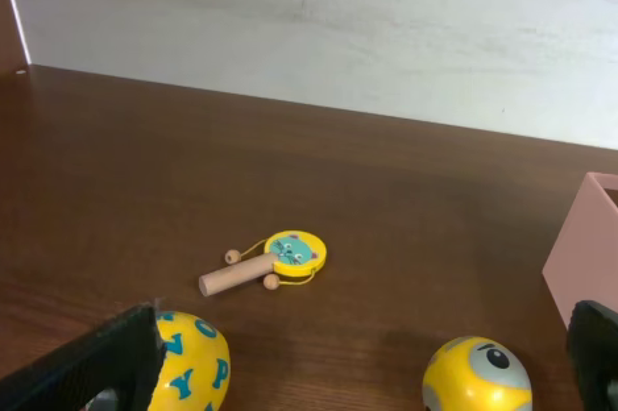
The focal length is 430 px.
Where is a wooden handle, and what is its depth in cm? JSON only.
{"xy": [233, 274], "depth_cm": 30.7}
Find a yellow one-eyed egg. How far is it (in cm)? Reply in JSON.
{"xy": [477, 377], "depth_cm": 21.5}
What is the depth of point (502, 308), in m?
0.332
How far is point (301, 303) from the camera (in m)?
0.312
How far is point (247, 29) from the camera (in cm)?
58.0
